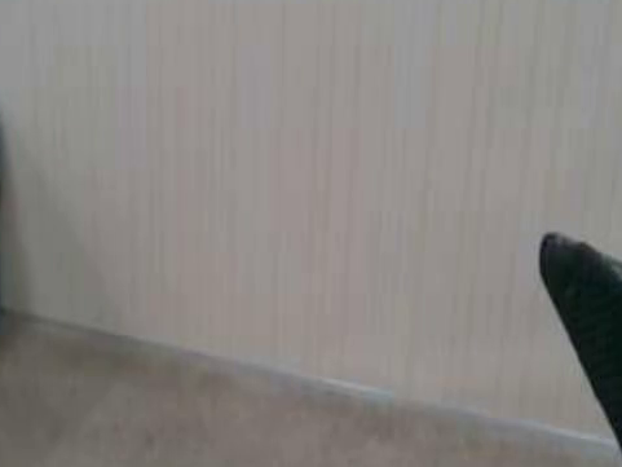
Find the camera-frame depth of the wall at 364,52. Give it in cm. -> Approx. 77.7 cm
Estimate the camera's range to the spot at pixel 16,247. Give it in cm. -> Approx. 96.9 cm
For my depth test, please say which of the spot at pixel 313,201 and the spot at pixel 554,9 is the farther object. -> The spot at pixel 313,201
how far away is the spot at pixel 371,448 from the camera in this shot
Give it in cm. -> Approx. 78.6 cm
